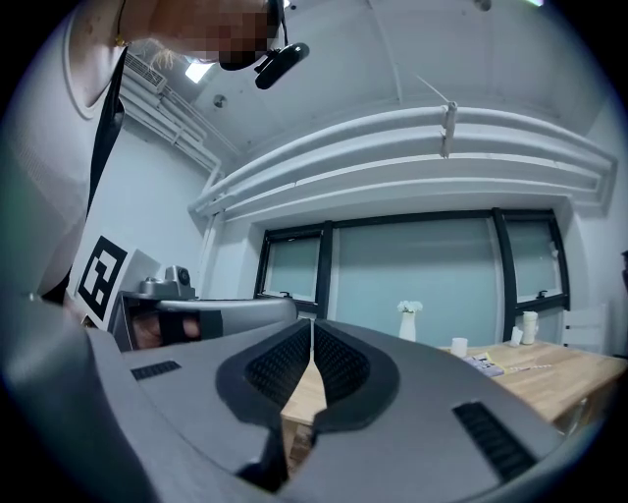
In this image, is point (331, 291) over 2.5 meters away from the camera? nope
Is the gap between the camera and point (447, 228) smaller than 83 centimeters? nope
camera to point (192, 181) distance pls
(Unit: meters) 1.851 meters.
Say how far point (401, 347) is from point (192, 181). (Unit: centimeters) Roughly 293.5 centimeters in a straight line.
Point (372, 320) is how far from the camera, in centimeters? It's about 115.8 centimeters away.
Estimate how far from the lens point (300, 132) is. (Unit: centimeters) About 173.1 centimeters from the camera.
